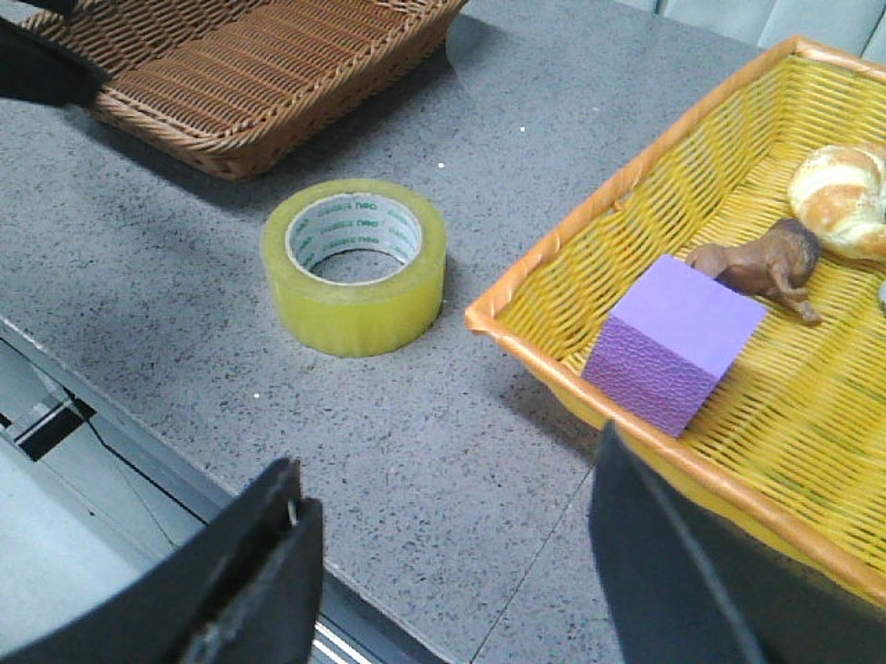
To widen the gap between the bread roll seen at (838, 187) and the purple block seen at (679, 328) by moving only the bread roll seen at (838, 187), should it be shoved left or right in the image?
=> right
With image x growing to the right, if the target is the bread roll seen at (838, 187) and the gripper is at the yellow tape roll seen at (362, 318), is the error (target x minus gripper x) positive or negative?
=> positive
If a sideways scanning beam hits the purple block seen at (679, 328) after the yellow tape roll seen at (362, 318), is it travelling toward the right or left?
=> right
